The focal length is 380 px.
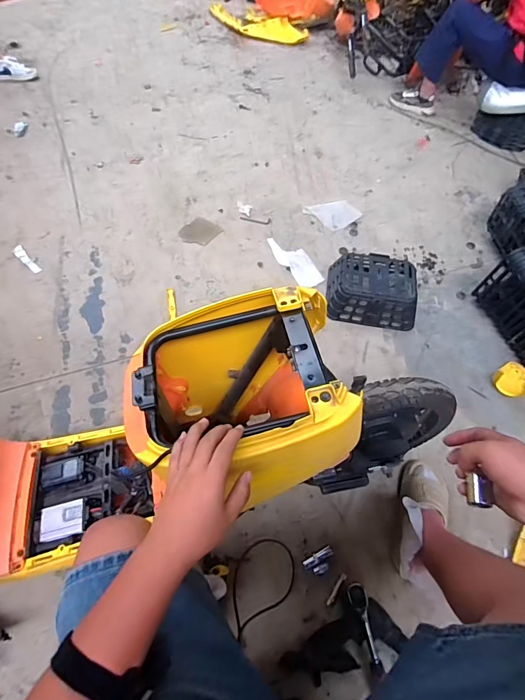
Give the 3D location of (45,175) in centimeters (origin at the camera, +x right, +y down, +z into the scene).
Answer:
(-93.7, -75.5, 165.6)

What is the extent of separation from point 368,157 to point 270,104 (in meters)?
0.687

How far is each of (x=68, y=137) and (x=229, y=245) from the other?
3.504 feet

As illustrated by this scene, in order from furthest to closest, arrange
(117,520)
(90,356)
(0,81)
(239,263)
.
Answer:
(0,81), (239,263), (90,356), (117,520)

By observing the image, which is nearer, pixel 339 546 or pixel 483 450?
pixel 483 450

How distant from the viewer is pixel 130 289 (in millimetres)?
1351

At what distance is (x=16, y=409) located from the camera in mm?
1078

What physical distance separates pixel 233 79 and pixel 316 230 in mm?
1334

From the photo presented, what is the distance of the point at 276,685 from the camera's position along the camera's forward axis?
78.8 centimetres

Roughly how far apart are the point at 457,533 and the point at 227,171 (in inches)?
64.85

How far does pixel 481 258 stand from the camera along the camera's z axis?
5.044 ft

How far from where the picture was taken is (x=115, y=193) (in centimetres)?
161.0

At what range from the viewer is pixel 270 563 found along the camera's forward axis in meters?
0.913

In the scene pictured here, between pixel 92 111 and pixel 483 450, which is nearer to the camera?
pixel 483 450

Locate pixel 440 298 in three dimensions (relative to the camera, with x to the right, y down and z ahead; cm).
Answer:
(66.3, -19.1, 142.2)

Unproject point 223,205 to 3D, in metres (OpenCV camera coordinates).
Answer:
(-0.164, -0.611, 1.614)

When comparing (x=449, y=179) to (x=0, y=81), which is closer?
(x=449, y=179)

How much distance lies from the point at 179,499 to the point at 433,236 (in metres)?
1.570

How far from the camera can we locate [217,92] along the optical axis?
214.7cm

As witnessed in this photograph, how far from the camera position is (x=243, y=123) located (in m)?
1.996

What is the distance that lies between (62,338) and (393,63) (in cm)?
244.5

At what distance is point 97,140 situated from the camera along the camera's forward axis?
1.825 m

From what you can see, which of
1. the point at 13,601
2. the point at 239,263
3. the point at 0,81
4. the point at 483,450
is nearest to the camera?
the point at 483,450
